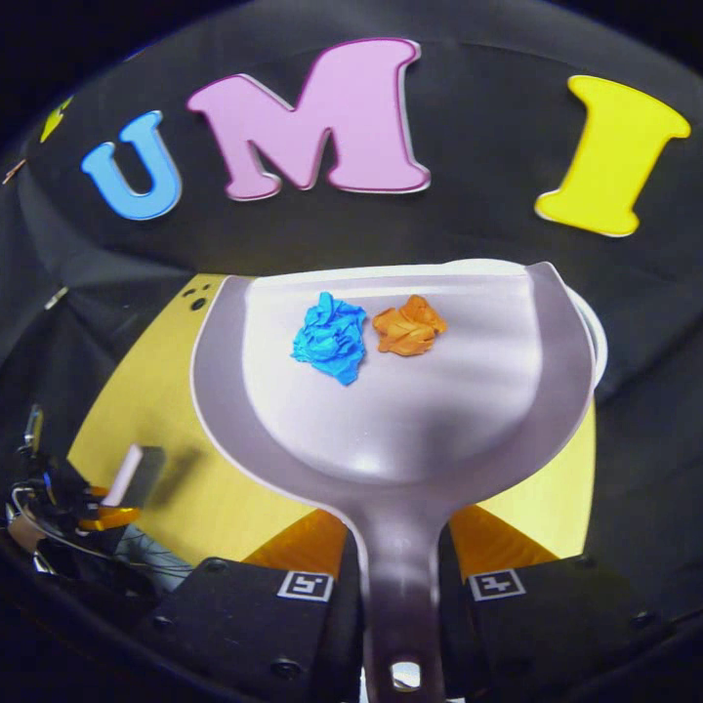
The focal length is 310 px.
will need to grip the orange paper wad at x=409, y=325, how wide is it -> 4.2 centimeters.
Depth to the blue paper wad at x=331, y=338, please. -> 17.5 centimeters.
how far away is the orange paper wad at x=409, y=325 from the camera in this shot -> 17.8 centimeters.
